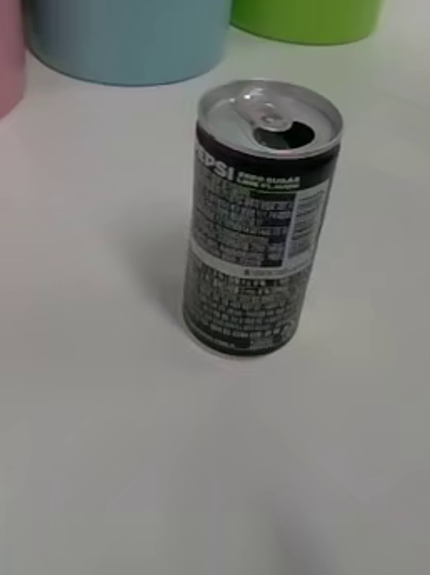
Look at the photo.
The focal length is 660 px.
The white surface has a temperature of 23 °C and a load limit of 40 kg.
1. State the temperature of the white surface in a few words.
23 °C
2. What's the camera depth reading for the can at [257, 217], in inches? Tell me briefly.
About 8.8 in from the camera.
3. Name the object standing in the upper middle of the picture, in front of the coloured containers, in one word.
Can
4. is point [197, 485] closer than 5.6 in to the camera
No
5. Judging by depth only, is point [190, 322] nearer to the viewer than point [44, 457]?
No
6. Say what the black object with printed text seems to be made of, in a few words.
Thin metal, likely aluminum
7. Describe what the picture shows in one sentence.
An opened black Pepsi can stands on a white surface, with parts of pink, blue and green containers behind it.
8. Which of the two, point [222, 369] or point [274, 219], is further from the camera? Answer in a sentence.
Point [222, 369] is further away.
